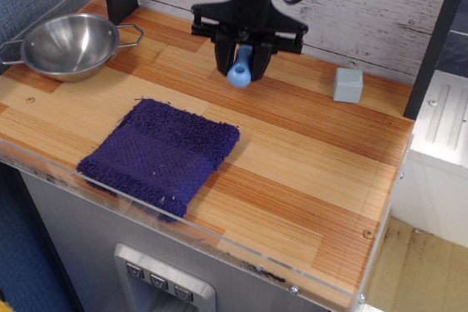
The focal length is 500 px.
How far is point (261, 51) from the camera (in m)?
0.445
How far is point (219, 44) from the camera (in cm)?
44.8
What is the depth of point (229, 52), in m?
0.458
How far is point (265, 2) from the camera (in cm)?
40.8
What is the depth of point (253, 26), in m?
0.430
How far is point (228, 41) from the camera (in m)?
0.444
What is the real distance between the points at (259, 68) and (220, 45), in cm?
4.3
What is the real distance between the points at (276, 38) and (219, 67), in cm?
6.1
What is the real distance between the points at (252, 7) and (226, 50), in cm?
5.3
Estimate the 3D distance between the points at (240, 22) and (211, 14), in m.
0.027
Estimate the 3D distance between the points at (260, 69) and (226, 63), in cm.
3.2
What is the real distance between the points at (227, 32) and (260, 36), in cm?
3.0
